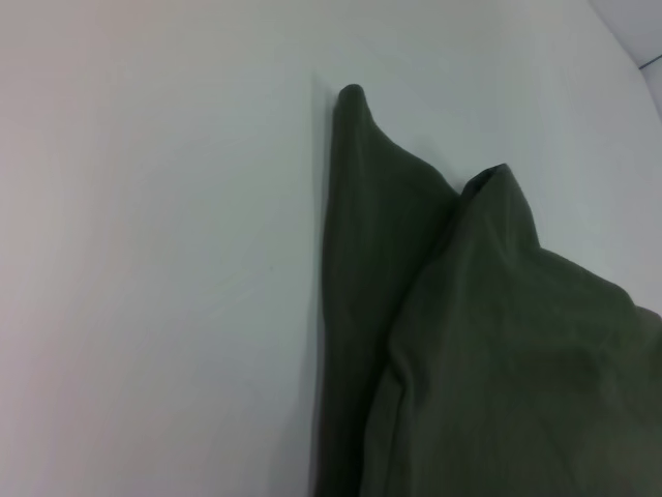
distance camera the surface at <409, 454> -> 9.4 inches
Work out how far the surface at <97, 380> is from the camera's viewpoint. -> 6.5 inches
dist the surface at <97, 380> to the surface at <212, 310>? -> 1.8 inches
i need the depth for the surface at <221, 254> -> 8.5 inches
